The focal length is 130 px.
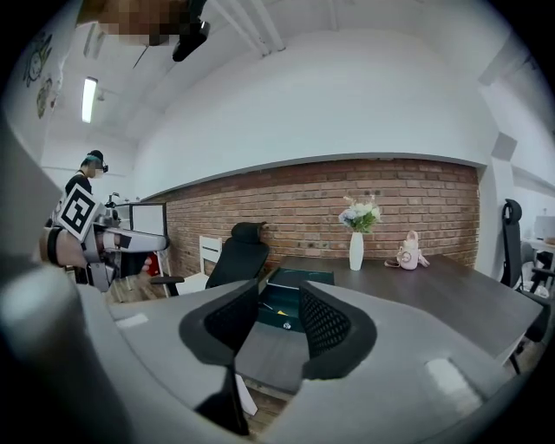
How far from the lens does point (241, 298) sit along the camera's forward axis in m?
0.079

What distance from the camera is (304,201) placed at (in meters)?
0.901

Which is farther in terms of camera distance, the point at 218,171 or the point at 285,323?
the point at 218,171

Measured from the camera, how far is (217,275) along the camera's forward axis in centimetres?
87.7

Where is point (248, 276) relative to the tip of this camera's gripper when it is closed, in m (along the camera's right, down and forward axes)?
(-0.161, 0.294, 0.608)

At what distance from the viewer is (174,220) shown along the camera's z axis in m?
1.533

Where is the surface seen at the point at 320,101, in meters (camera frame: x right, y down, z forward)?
(0.294, -0.784, 0.696)

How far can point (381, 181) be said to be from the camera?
0.708 meters

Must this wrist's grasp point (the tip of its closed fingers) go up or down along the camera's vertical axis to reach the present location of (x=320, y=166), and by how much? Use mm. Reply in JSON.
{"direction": "up", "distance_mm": 407}

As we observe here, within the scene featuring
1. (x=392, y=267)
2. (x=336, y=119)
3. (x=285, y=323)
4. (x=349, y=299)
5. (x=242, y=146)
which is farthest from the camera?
(x=242, y=146)

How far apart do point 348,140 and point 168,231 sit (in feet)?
7.735

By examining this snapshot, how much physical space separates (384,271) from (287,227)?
26.41 inches

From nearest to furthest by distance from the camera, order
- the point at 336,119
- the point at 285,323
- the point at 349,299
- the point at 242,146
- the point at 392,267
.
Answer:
the point at 349,299 → the point at 285,323 → the point at 392,267 → the point at 336,119 → the point at 242,146

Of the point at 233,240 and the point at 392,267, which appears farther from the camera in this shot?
the point at 233,240

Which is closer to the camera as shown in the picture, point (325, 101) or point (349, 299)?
point (349, 299)

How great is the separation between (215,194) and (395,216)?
149.6 cm

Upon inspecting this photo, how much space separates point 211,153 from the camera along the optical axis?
105.1cm

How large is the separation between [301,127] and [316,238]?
2.507 feet

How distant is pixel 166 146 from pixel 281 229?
79.20 inches

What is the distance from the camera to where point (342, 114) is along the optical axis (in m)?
0.654

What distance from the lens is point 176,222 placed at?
1514mm

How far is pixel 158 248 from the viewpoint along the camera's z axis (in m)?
0.165

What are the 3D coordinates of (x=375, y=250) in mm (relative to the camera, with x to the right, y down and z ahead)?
(647, 221, 733)

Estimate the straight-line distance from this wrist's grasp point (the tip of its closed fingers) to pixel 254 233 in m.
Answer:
0.741

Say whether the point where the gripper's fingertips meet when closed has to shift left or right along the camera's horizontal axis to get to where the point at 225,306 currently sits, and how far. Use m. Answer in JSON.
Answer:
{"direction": "left", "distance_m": 0.023}

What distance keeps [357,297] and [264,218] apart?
0.962 metres

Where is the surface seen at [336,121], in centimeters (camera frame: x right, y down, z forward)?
(36.9, -59.6, 67.4)
